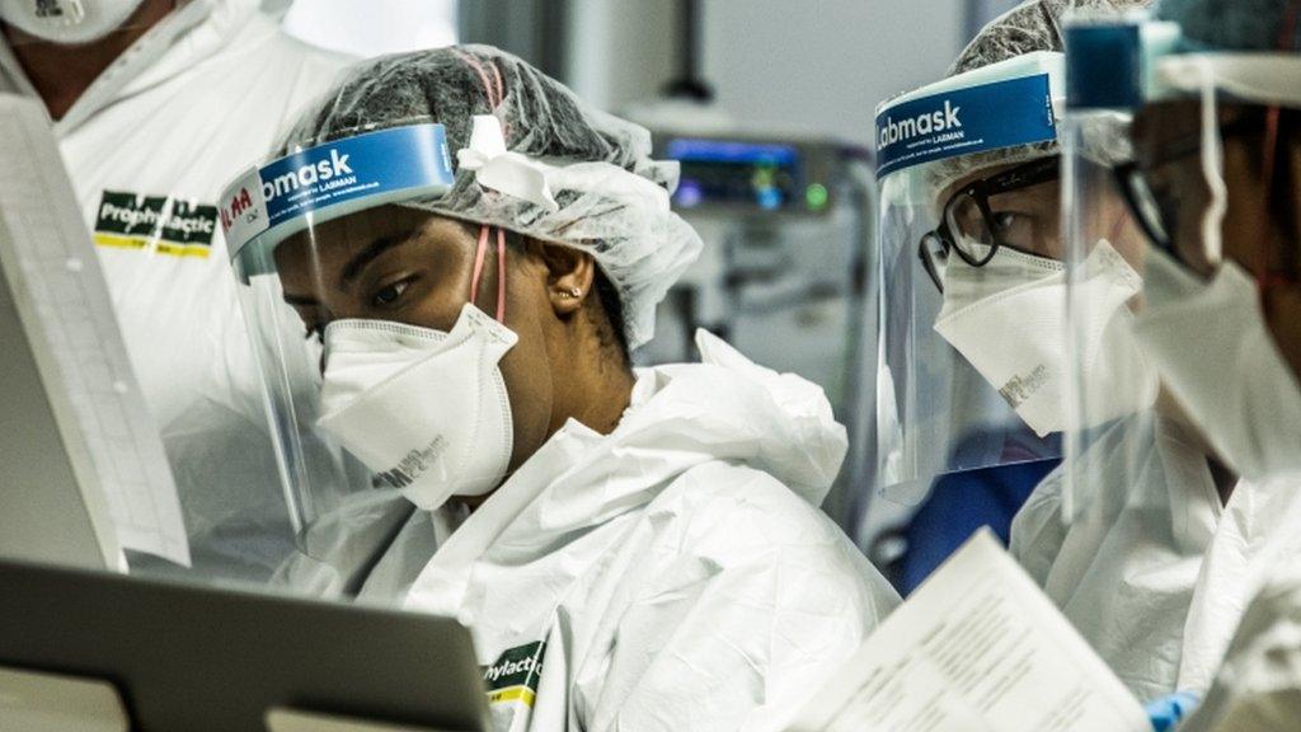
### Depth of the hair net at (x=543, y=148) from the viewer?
1.66 m.

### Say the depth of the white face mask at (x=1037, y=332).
1.53 m.

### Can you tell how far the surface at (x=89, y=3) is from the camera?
1.89 m.

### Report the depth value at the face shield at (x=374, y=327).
1.61 m.

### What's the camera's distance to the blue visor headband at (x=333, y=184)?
1.59 m.

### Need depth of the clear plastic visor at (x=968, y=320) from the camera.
1.56 m.

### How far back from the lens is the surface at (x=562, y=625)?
1.53 m.

